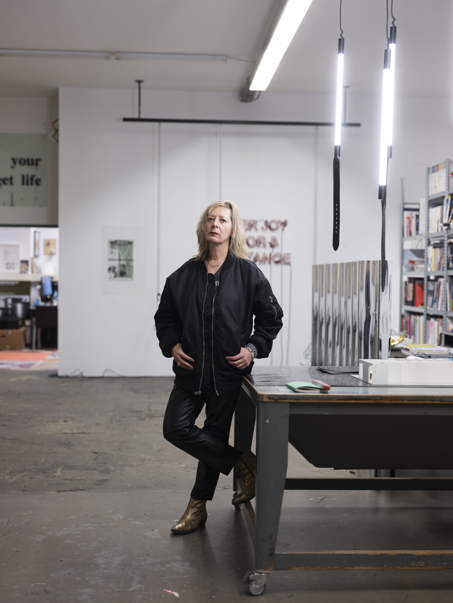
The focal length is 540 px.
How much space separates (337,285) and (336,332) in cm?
26

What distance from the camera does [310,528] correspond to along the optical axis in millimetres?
2617

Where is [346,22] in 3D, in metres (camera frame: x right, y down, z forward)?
(1.11, -2.57, 4.96)

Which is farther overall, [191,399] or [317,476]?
[317,476]

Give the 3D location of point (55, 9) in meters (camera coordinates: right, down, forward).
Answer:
(-1.50, -2.57, 4.75)

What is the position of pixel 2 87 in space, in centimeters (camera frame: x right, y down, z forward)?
(-280, -268, 674)

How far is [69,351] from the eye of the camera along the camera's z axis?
6828 mm

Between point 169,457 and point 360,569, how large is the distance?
176 cm

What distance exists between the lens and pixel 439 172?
5.19 metres

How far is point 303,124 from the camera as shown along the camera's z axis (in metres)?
6.83

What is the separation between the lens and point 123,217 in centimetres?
684

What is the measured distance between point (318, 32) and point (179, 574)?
4.87m

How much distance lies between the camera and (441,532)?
2578 mm

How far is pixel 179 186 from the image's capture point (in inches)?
269

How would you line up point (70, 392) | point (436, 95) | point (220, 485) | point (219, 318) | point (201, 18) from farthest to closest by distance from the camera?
point (436, 95)
point (70, 392)
point (201, 18)
point (220, 485)
point (219, 318)

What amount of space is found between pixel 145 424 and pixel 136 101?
4.20 m

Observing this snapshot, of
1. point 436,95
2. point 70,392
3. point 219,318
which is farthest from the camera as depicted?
point 436,95

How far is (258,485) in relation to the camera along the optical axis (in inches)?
78.8

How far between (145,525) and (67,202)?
5.03m

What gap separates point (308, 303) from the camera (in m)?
6.96

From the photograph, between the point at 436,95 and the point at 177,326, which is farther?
the point at 436,95

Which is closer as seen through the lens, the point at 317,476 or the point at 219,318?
the point at 219,318

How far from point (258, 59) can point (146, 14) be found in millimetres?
1287
